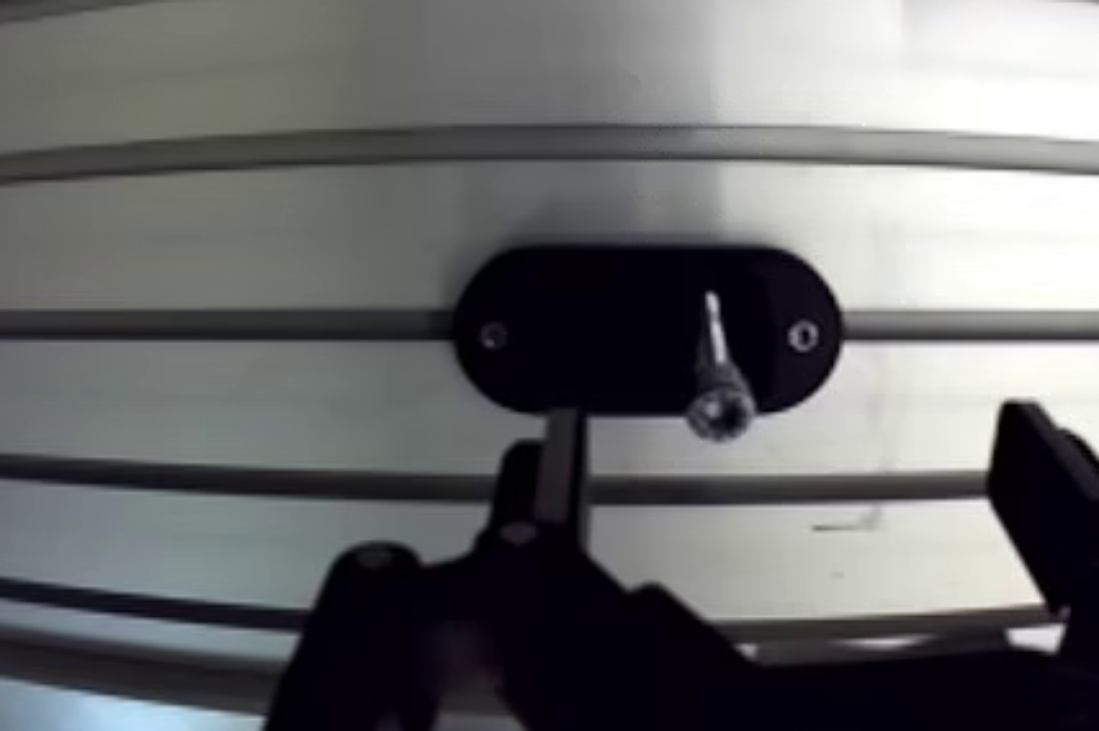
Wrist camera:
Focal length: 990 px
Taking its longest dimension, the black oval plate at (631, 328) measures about 105 mm.
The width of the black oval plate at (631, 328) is 45 mm.
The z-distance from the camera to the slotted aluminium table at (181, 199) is 262 mm.
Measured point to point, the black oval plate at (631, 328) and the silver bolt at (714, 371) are 38 mm apart.
